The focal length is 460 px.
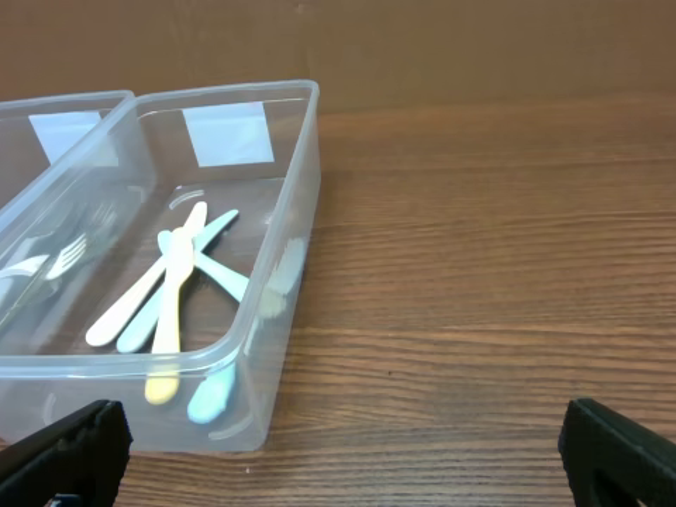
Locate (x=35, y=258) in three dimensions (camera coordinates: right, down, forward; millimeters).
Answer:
(-200, 3, 301)

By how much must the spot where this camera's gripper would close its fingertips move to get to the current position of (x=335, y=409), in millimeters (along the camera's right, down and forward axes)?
(-1, 57, 174)

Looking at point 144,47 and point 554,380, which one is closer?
point 554,380

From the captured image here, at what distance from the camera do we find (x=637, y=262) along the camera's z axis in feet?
1.08

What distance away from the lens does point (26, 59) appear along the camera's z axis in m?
0.60

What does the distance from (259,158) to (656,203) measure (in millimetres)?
362

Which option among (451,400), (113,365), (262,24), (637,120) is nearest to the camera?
(113,365)

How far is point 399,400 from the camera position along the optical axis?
26.7 centimetres

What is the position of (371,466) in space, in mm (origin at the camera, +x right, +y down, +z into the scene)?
(18, 112, 240)

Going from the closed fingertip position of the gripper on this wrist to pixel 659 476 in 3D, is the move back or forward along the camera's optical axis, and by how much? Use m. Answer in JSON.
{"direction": "back", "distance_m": 0.029}

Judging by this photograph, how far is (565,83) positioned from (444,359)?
17.47 inches

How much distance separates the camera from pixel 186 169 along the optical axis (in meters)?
0.49

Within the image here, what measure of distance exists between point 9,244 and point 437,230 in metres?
0.30

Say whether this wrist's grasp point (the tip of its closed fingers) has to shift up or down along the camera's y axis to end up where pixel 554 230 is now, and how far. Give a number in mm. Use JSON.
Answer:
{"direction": "up", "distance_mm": 53}

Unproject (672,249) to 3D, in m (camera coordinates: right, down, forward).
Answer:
(0.247, -0.003, 0.333)

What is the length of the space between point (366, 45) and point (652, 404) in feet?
1.56

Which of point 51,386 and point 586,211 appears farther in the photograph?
point 586,211

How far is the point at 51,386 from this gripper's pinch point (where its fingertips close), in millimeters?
165

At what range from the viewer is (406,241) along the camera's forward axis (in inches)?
14.97

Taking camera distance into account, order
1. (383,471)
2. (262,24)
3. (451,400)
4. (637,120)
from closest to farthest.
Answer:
(383,471) < (451,400) < (637,120) < (262,24)

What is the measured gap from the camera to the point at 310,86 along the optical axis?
1.348 feet

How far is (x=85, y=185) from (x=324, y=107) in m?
0.34

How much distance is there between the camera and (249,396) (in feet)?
0.68

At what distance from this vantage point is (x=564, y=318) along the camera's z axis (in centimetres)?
29.8

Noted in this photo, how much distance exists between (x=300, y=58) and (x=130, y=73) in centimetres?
23.2

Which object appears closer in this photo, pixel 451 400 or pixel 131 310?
pixel 451 400

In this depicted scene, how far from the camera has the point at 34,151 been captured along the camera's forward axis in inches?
19.72
